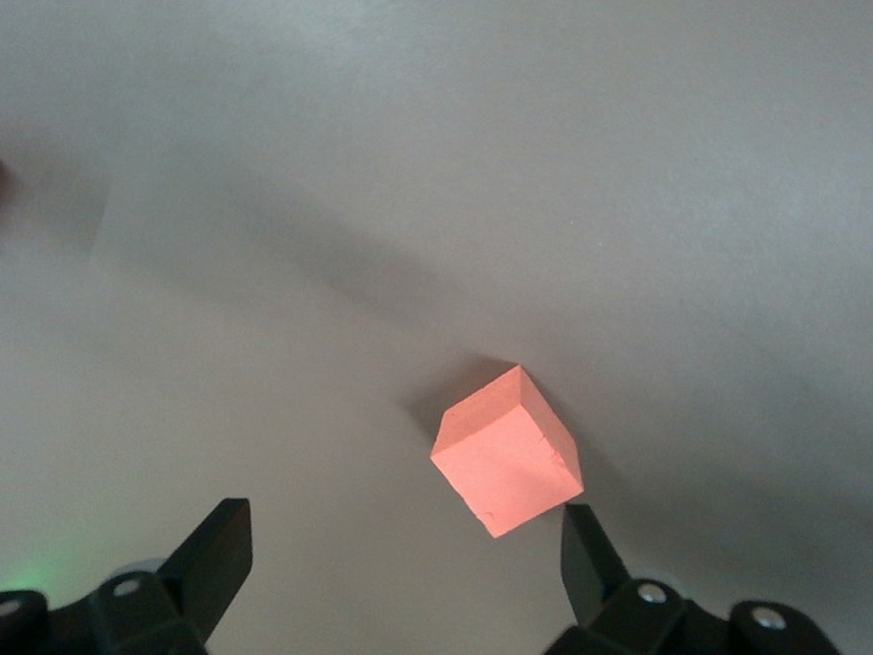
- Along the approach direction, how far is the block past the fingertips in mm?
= 114
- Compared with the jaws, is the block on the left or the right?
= right
